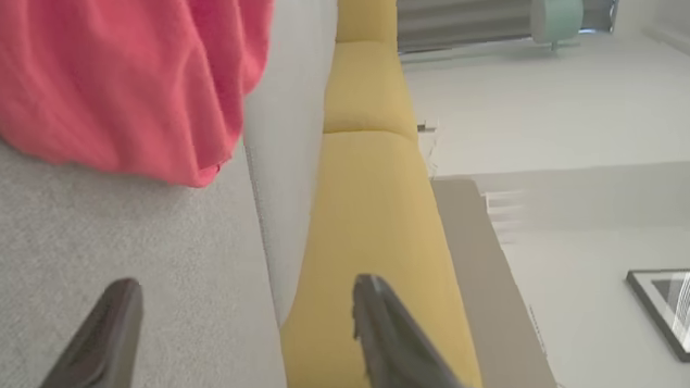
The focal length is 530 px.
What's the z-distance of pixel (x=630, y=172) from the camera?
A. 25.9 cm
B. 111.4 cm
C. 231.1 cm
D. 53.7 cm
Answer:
C
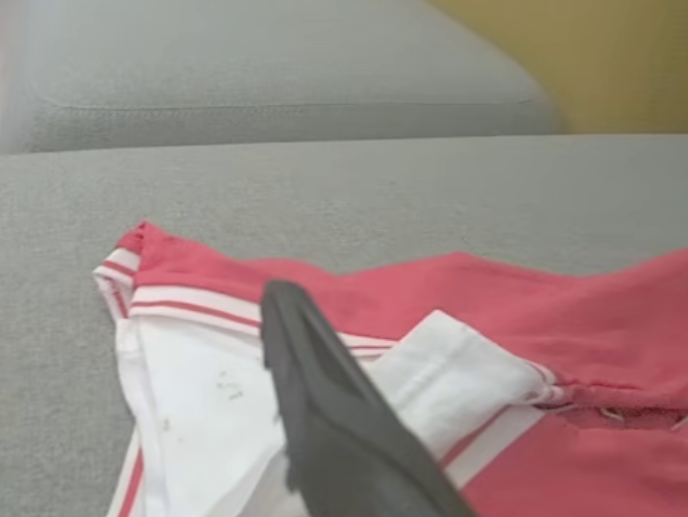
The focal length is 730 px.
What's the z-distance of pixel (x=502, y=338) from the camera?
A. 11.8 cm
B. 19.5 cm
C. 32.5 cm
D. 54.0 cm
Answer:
C
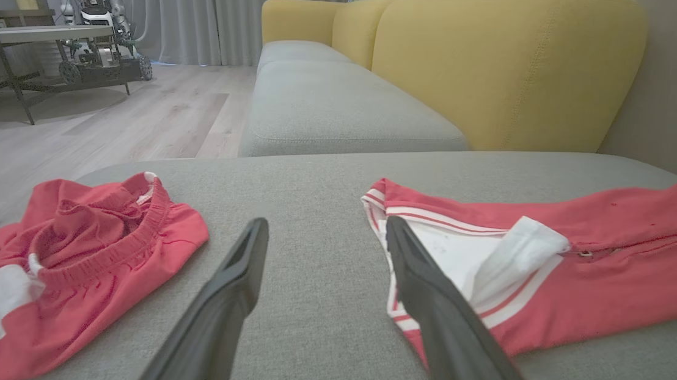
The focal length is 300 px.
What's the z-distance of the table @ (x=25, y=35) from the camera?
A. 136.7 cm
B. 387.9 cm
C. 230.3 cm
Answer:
A
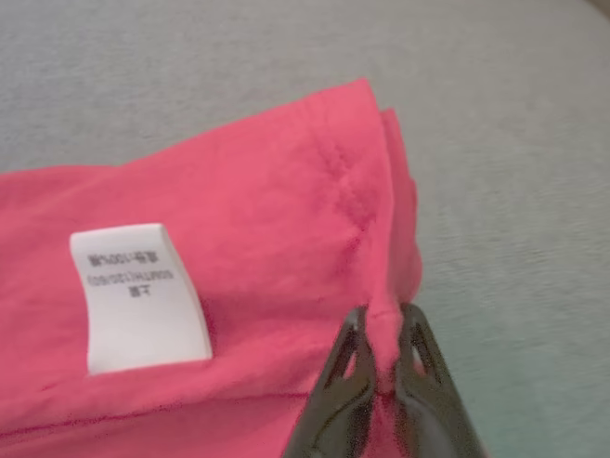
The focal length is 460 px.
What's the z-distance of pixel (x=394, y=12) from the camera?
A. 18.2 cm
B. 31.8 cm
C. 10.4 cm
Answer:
B
